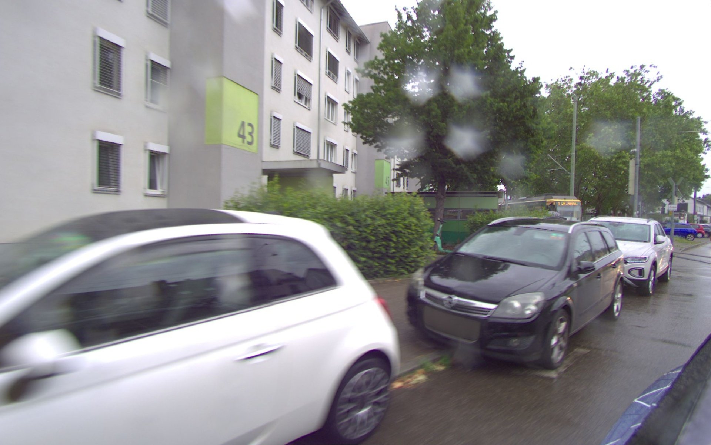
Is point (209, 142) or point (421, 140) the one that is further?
point (421, 140)

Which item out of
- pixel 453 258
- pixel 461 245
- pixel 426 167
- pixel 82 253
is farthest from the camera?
pixel 426 167

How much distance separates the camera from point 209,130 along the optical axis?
1146 centimetres

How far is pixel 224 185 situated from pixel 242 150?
1444 millimetres

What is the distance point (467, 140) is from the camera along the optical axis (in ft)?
52.7

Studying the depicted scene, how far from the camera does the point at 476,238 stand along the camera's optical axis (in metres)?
5.35

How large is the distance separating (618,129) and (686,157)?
19.3 ft

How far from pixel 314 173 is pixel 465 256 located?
10.00 m

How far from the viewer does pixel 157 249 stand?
173 cm

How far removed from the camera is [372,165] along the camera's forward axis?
2732 centimetres

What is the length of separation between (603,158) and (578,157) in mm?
2068

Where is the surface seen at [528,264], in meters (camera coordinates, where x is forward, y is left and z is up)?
(4.18, -2.03, -0.51)

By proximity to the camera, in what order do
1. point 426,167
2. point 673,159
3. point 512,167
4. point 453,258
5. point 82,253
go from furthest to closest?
1. point 673,159
2. point 512,167
3. point 426,167
4. point 453,258
5. point 82,253

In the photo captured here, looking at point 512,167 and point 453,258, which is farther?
point 512,167

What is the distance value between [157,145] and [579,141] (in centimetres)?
3771

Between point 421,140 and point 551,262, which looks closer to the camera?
point 551,262

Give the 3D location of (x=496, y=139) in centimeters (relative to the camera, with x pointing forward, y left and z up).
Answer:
(1229, -485, 254)

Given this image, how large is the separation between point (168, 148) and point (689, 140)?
139 ft

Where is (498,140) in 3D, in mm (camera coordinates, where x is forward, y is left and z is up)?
(12199, -4908, 2489)

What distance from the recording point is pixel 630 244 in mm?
7757

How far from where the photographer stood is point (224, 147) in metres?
11.4

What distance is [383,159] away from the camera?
26850 millimetres

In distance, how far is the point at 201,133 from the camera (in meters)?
11.6
